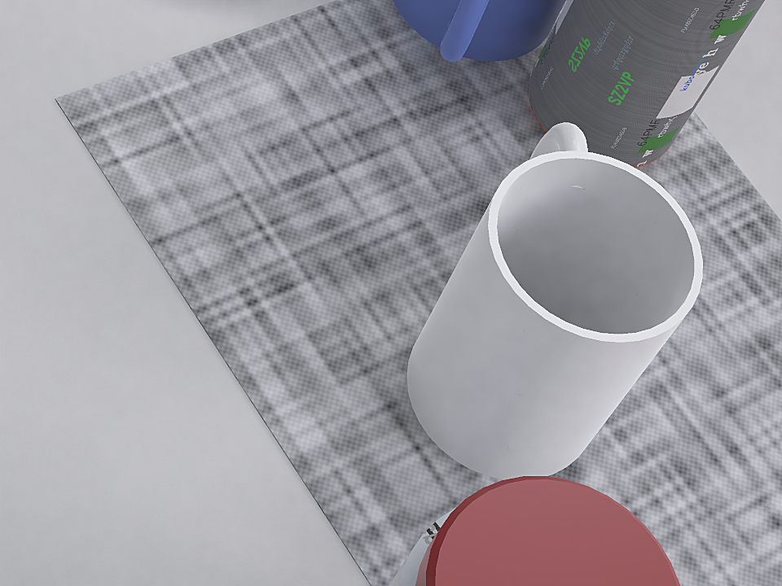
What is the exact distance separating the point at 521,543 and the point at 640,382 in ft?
0.759

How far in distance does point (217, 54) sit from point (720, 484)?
0.850 feet

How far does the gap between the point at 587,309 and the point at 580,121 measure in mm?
91

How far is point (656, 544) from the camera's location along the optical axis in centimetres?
50.2

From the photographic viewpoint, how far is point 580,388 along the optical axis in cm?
61.8

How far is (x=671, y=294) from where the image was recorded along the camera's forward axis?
2.081 feet

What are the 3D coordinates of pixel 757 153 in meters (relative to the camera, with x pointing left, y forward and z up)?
(-0.156, 0.792, 0.059)

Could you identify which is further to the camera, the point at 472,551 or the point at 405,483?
the point at 405,483

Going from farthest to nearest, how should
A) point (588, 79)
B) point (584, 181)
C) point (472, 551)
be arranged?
point (588, 79) → point (584, 181) → point (472, 551)

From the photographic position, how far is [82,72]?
0.723 meters

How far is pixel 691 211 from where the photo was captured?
76.4 cm

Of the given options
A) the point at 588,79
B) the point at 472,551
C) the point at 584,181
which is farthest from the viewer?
the point at 588,79

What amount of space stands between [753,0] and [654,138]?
0.084 meters

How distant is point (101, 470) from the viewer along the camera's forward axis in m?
0.637

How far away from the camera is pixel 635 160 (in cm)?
75.8

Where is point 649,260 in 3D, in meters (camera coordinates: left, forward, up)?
(-0.090, 0.649, 0.011)

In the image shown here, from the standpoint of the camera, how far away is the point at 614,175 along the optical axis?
25.00 inches

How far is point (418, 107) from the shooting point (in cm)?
75.6

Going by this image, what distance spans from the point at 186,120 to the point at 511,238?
0.143 meters

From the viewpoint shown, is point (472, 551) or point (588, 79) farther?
point (588, 79)

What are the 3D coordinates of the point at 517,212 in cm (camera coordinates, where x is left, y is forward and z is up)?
(-4.4, 65.0, 2.8)

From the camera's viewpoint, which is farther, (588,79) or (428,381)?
(588,79)
